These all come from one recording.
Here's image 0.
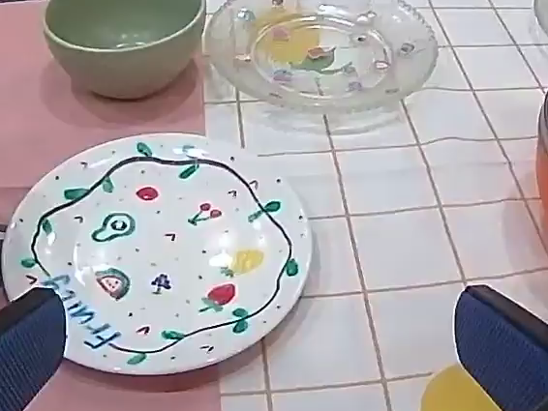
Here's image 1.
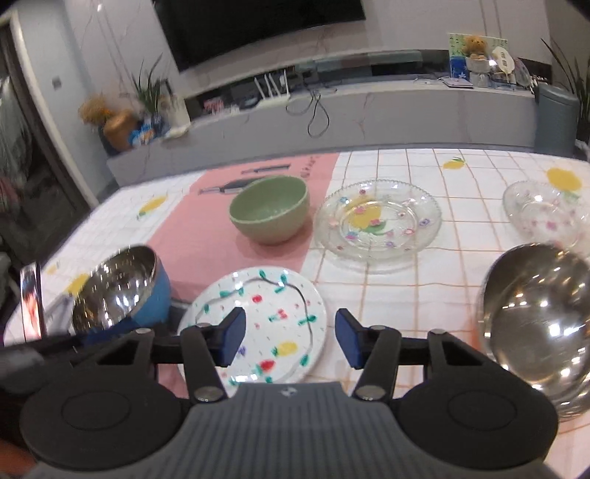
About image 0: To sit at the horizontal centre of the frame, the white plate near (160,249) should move right.
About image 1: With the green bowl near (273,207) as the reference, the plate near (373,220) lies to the right in the picture.
